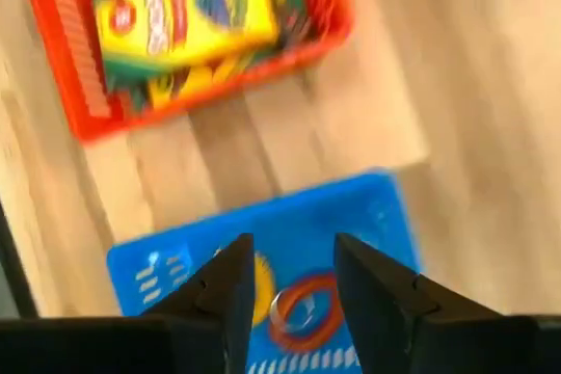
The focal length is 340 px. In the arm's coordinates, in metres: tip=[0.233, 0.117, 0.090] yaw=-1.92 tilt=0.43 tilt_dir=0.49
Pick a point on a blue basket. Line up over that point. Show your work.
Blue basket: at (352, 206)
Going straight down, the gripper lands at: (339, 206)
Error right in the image ~ 0.007 m
Error up in the image ~ 0.001 m
Image right, in the arm's axes = (cos(yaw), sin(yaw)) = (cos(-1.92), sin(-1.92)) = (-0.342, -0.940)
Image up, in the arm's axes = (-sin(yaw), cos(yaw)) = (0.940, -0.342)
Move = error right * image right + error up * image up = 0.007 * (-0.342, -0.940) + 0.001 * (0.940, -0.342) = (-0.001, -0.007) m
Goal = tip + move = (0.233, 0.117) + (-0.001, -0.007) = (0.232, 0.110) m
Length of the move = sqrt((-0.001)**2 + (-0.007)**2) = 0.007 m
Lined up already (within 0.02 m)? 0.007 < 0.02, so yes
